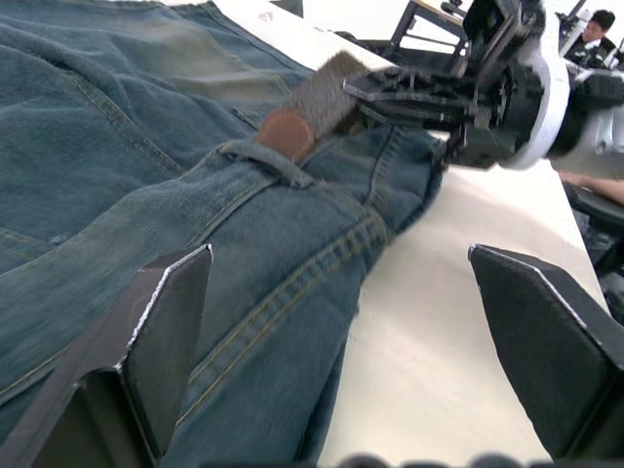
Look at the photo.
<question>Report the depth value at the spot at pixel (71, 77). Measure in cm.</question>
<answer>23.4</answer>
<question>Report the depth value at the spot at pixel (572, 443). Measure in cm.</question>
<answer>6.5</answer>
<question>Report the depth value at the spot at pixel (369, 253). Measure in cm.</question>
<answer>20.3</answer>
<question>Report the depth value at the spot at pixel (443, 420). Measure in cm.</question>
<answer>16.7</answer>
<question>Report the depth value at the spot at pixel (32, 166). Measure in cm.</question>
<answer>18.3</answer>
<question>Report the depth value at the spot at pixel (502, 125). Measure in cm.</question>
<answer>21.1</answer>
